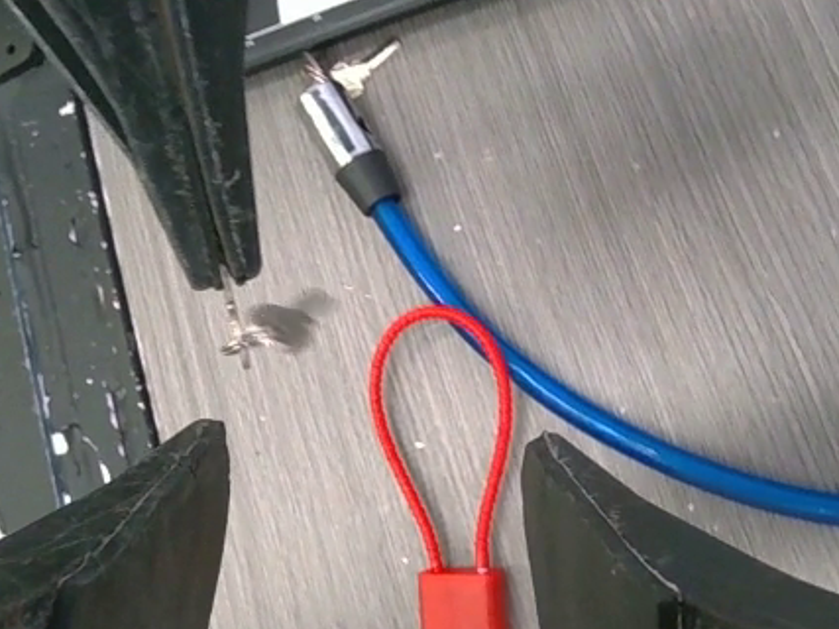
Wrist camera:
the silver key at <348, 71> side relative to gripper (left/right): left
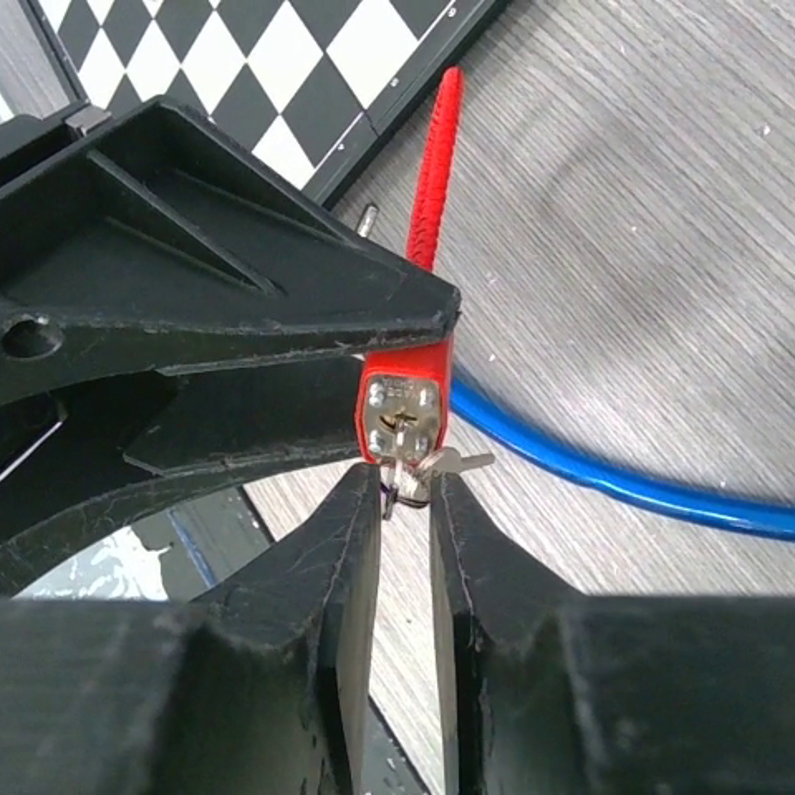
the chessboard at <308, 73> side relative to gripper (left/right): left
